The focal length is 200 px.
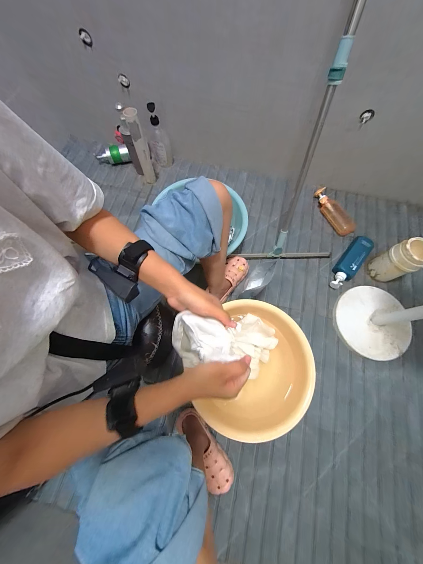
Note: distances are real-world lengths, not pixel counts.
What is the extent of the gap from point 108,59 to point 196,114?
34.8 cm

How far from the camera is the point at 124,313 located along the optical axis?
0.421 metres

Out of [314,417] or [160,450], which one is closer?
[160,450]

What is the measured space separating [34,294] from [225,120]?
943 millimetres

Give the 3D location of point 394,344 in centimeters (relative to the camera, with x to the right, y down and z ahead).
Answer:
(67.8, 23.3, 74.3)

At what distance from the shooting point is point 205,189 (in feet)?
1.491

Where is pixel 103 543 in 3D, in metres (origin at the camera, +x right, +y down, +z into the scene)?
(-0.142, 0.344, 0.265)

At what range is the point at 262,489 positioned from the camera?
2.074 feet

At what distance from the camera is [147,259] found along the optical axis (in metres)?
0.323

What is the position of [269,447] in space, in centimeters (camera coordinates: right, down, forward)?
(19.5, 55.3, 67.1)

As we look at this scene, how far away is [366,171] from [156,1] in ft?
3.171

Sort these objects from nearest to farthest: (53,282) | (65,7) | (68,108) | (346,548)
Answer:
(53,282)
(346,548)
(65,7)
(68,108)

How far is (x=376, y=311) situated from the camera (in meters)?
0.772

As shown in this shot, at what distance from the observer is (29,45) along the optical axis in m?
0.748

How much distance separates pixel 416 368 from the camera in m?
0.732

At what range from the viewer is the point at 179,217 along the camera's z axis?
0.454m

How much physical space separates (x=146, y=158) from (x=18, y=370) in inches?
36.38

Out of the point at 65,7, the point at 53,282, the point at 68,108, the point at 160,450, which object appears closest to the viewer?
the point at 53,282

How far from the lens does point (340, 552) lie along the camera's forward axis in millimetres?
571

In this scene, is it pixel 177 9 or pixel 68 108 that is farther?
pixel 68 108

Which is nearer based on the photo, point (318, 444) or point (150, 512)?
point (150, 512)

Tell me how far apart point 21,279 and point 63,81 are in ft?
3.636

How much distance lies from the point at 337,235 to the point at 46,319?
105.1 centimetres
